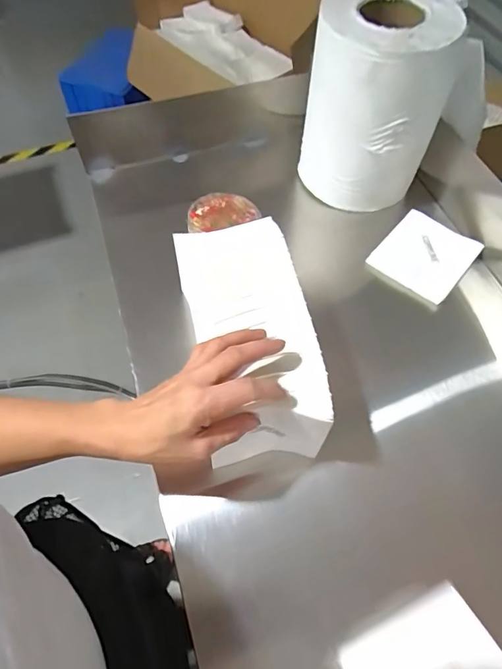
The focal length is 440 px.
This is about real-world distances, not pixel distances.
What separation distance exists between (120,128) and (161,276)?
56.3cm

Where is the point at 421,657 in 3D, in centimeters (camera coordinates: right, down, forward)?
(13.8, 26.0, 35.8)

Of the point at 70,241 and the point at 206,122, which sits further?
the point at 70,241

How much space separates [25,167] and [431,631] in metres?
2.383

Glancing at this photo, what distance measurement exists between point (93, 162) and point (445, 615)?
0.722m

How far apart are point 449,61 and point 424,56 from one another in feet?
0.121

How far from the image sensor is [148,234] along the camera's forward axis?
1.081 meters

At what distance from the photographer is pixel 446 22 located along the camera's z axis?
497mm

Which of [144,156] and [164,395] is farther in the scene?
[144,156]

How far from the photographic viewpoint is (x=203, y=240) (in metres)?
0.500

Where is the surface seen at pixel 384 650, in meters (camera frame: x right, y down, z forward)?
(0.113, 0.268, 0.377)

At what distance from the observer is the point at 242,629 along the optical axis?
2.620 feet

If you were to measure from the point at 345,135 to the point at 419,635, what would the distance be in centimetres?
56.1

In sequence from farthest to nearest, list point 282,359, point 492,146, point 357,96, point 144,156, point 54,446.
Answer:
1. point 492,146
2. point 144,156
3. point 357,96
4. point 282,359
5. point 54,446

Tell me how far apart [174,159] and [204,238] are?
312 millimetres

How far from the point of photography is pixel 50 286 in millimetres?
1731

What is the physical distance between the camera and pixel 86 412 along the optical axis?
0.365 metres

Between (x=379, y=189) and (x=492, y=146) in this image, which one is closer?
(x=379, y=189)

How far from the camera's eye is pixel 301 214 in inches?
28.85

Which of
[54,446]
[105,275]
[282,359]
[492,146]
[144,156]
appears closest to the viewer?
[54,446]

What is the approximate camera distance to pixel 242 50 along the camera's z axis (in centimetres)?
183.8

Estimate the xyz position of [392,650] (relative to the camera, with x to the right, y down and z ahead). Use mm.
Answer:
(119, 265, 373)

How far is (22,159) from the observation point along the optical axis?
7.145 ft
